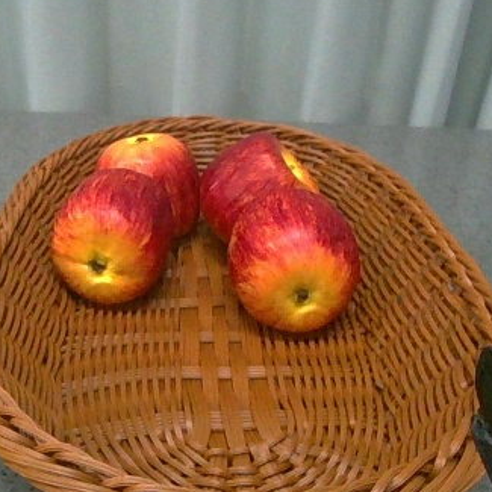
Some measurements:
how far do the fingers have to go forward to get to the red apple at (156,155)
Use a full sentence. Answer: The forward offset of the red apple at (156,155) from the gripper's fingertips along the gripper's axis is 25.9 cm.
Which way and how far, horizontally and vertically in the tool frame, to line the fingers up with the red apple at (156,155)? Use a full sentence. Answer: The in-plane displacement from the gripper axis to the red apple at (156,155) amounts to 0.9 cm left and 7.2 cm down.
